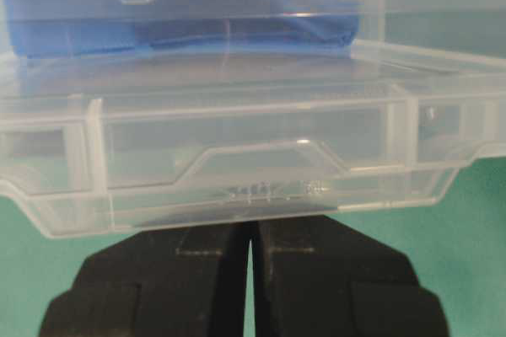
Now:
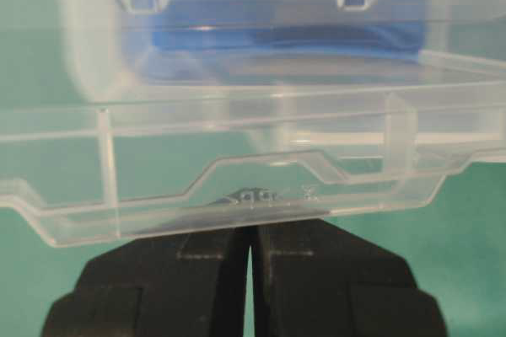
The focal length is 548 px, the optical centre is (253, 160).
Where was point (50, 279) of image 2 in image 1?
out of view
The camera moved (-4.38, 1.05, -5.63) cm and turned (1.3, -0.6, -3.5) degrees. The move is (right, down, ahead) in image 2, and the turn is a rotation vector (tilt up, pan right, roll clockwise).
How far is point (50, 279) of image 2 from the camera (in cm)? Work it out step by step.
Match in image 1: out of view, so can't triangulate
Depth by eye ≈ 33.1 cm
